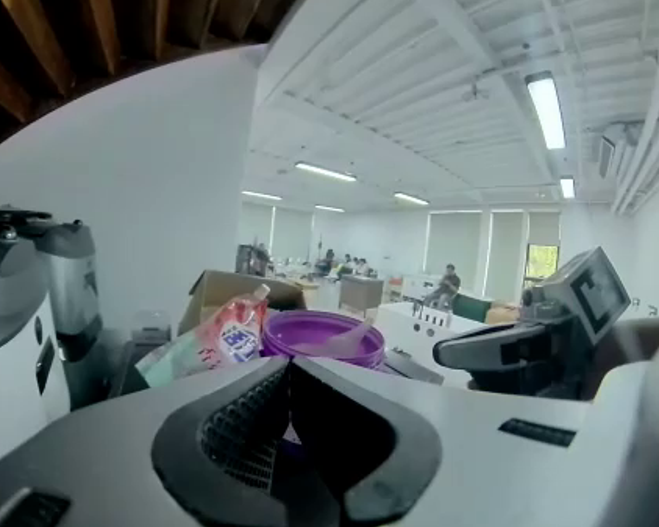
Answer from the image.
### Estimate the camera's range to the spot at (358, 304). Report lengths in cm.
464.1 cm

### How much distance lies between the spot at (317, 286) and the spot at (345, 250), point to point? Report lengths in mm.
1133 mm

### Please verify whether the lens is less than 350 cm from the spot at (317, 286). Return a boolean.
false

